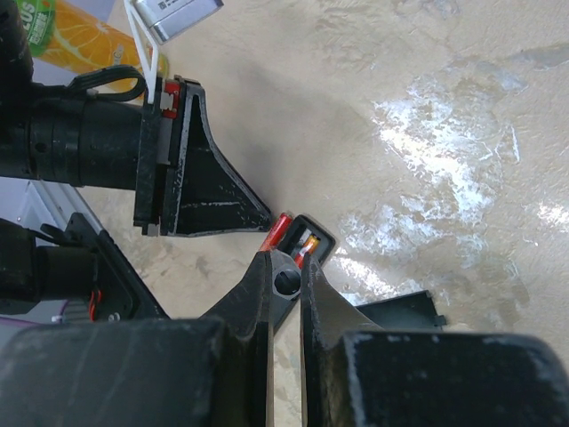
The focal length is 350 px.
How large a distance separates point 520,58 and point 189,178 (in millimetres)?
216

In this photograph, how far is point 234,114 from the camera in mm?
336

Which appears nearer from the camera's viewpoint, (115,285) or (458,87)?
(458,87)

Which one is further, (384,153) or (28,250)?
(28,250)

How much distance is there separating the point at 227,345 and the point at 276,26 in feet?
1.111

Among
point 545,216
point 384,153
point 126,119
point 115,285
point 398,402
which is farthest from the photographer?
point 115,285

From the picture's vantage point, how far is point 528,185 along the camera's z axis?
0.635ft

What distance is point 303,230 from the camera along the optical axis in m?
0.271

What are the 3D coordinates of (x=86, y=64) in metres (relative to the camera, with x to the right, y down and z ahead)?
(-0.206, -0.155, 0.347)

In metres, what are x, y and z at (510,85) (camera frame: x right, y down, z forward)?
(0.130, -0.079, 0.204)

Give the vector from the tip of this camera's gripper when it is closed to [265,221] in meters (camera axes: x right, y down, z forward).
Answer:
(-0.019, -0.016, 0.126)

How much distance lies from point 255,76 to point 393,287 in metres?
0.225

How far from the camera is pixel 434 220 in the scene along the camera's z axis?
0.220 meters

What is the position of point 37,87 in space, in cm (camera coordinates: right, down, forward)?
(-14.0, -7.2, 19.0)

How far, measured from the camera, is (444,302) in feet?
0.693

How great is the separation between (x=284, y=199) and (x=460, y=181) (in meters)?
0.134

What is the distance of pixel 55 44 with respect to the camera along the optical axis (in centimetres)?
32.0

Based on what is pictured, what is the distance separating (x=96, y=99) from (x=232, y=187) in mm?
99

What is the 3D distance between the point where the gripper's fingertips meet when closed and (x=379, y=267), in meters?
0.108

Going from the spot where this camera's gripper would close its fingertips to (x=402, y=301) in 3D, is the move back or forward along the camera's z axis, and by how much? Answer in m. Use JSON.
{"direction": "forward", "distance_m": 0.071}

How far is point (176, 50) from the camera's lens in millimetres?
405

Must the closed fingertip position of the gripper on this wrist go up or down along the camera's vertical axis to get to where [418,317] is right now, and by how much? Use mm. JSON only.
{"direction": "down", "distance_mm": 43}

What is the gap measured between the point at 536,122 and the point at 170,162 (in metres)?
0.215

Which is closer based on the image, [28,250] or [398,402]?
[398,402]

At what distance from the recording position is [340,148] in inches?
10.43

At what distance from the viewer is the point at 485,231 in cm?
20.3

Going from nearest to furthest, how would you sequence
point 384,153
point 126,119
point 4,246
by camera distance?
point 126,119 → point 384,153 → point 4,246
